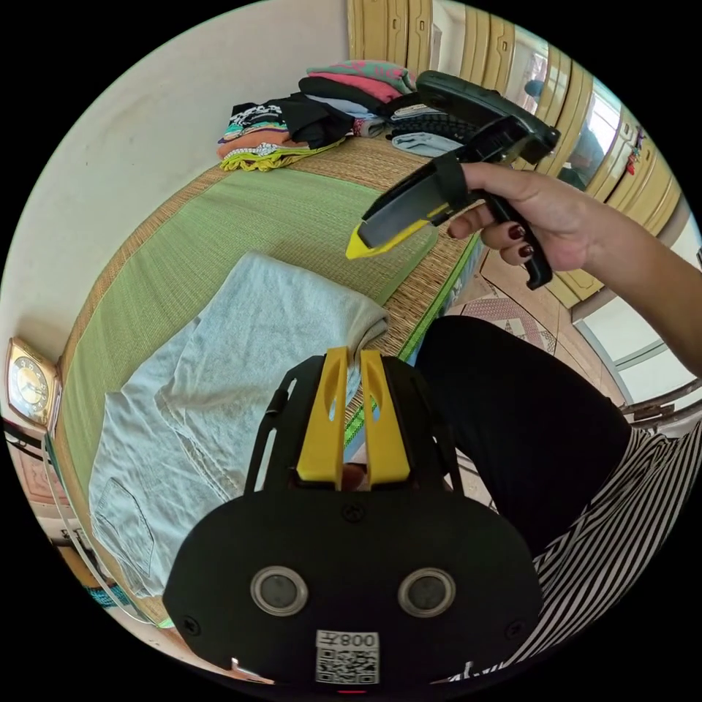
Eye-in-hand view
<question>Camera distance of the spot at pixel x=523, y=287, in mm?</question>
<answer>Somewhere near 1055 millimeters.</answer>
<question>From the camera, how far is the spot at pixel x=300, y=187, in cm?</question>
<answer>Its depth is about 43.6 centimeters.</answer>
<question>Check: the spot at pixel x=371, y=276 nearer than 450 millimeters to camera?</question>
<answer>yes</answer>
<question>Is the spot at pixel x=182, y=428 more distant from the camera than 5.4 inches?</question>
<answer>yes</answer>
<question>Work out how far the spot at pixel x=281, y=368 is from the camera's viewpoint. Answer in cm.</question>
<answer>It's about 27.4 centimeters away.</answer>
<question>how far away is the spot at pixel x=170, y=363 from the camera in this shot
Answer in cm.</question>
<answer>Roughly 28.2 centimeters from the viewpoint.</answer>
